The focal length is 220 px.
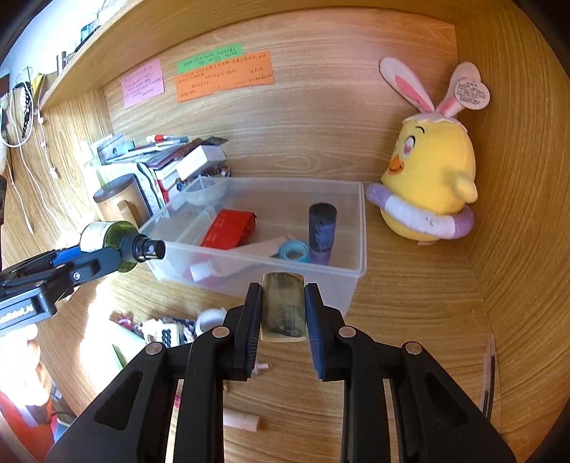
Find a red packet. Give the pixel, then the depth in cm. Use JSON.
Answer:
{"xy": [227, 227], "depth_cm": 30.9}

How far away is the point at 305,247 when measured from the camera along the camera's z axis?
266 millimetres

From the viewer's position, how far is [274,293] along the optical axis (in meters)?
0.12

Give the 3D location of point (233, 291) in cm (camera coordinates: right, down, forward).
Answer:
(-5.3, 6.2, 23.9)

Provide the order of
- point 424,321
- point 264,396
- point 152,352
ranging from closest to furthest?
point 152,352, point 264,396, point 424,321

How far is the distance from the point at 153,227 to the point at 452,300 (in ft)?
1.26

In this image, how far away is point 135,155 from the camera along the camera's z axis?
0.34 meters

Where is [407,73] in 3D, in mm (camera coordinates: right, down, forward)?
(181, -233, 211)

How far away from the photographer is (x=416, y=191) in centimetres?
21.3

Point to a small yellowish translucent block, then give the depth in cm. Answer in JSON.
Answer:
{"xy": [283, 306], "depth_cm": 11.1}

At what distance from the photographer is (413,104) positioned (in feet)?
0.82

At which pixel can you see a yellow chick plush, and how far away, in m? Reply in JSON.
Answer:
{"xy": [428, 185], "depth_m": 0.202}

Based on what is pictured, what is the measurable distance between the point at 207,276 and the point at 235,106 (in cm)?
30.7

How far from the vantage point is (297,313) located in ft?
0.35

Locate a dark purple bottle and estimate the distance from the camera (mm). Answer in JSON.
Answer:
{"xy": [322, 227], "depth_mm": 196}

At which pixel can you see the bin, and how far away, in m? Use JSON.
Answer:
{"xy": [359, 227], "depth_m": 0.204}

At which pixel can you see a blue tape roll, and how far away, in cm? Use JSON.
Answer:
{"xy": [294, 251], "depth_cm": 26.6}

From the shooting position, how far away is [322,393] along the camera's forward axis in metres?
0.15

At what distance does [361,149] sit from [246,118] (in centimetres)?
21.3

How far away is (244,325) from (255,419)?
126mm

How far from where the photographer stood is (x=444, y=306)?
191 millimetres

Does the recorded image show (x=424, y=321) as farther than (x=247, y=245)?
No
